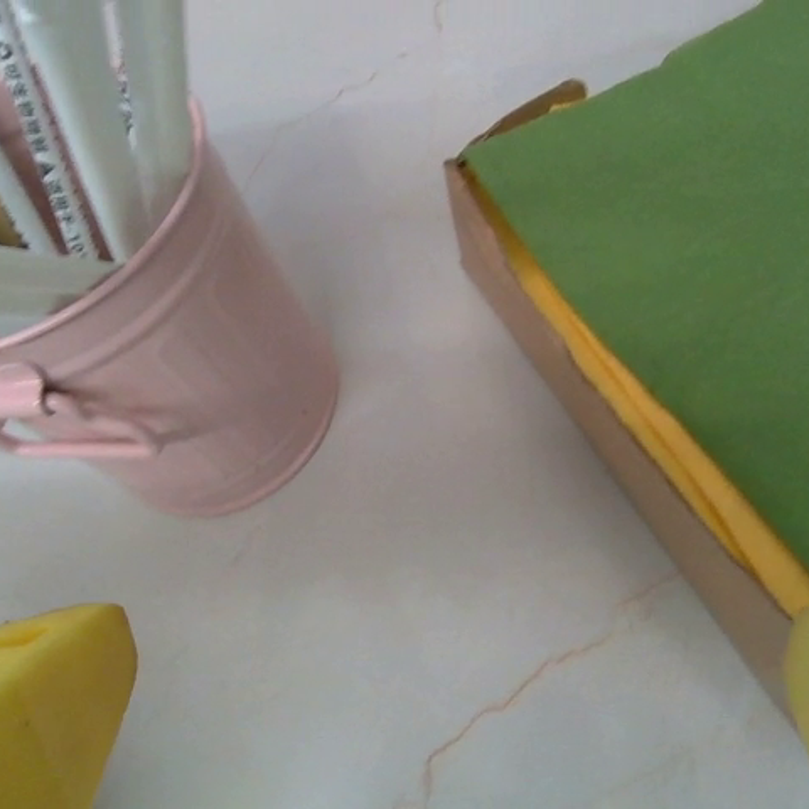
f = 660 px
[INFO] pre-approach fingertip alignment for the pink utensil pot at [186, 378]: Left by 7.1 cm and up by 0.1 cm.
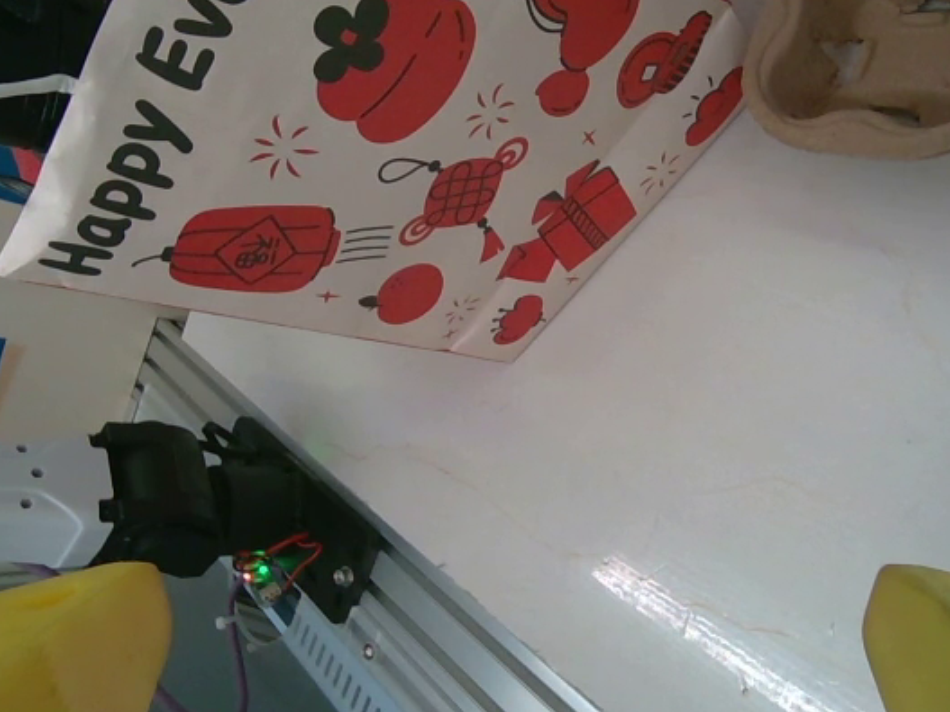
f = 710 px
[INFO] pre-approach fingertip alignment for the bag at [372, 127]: Left by 5.0 cm and up by 3.0 cm.
